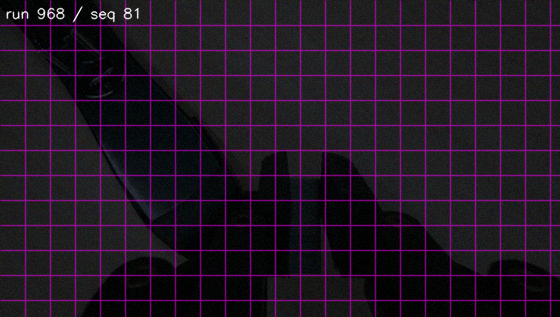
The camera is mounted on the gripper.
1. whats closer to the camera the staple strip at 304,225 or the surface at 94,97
the staple strip at 304,225
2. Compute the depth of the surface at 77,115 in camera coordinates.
roughly 16.9 centimeters
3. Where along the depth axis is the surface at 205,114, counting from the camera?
roughly 16.4 centimeters
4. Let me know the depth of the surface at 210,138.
roughly 15.3 centimeters
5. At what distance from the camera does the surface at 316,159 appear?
roughly 15.3 centimeters
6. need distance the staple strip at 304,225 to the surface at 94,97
roughly 13.3 centimeters
